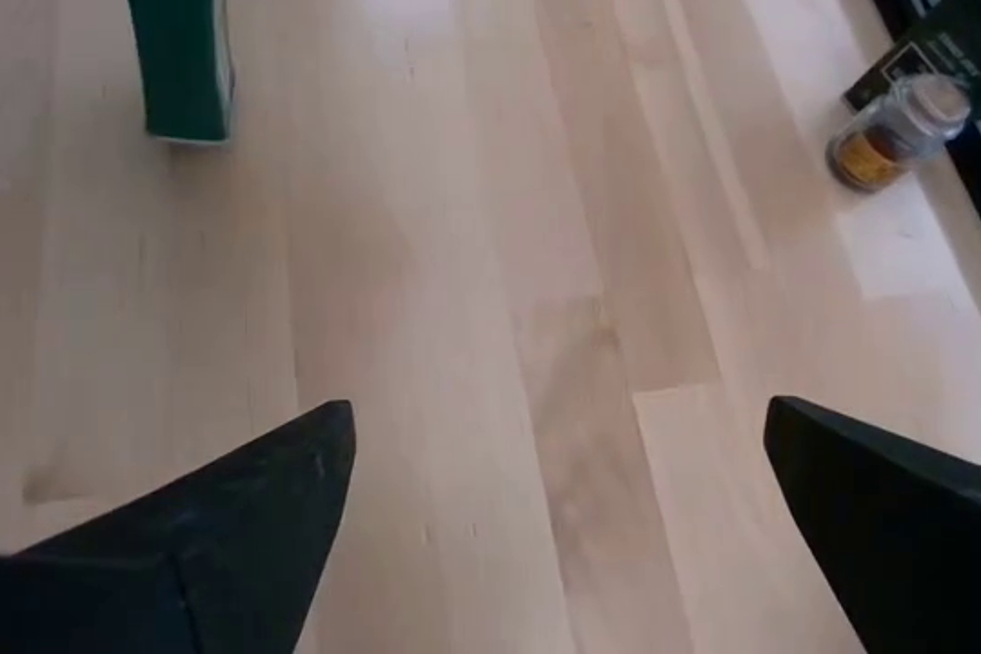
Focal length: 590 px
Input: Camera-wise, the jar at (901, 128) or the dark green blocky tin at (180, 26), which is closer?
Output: Comparing the jar at (901, 128) with the dark green blocky tin at (180, 26), the nearer to the camera is the dark green blocky tin.
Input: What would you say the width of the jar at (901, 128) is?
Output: Edge to edge, the jar at (901, 128) spans 0.039 m.
